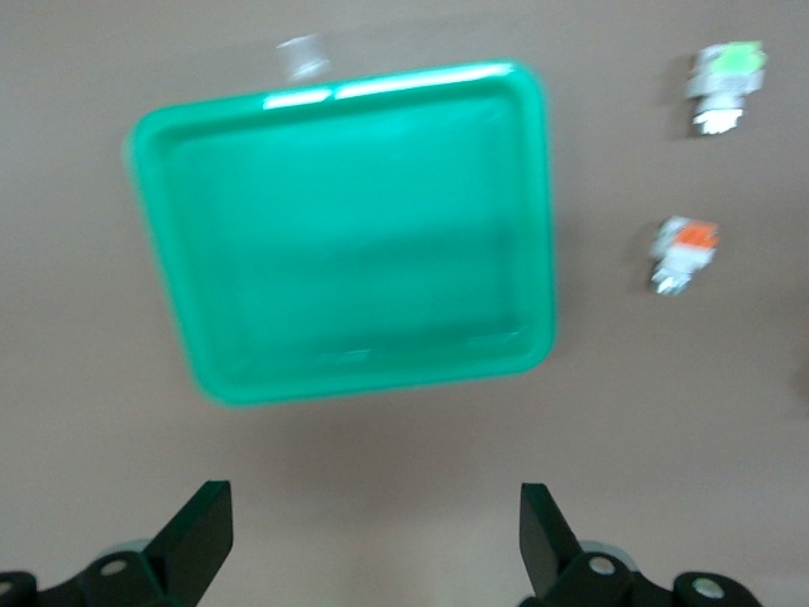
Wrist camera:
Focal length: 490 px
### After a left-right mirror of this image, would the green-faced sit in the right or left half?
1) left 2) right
1

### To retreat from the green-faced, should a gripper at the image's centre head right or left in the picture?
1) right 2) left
2

